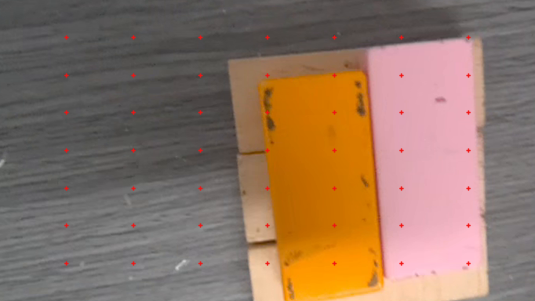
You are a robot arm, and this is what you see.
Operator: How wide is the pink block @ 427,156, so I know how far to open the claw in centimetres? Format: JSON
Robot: {"estimate_cm": 3.0}
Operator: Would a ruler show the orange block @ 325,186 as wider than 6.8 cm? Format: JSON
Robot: {"estimate": false}
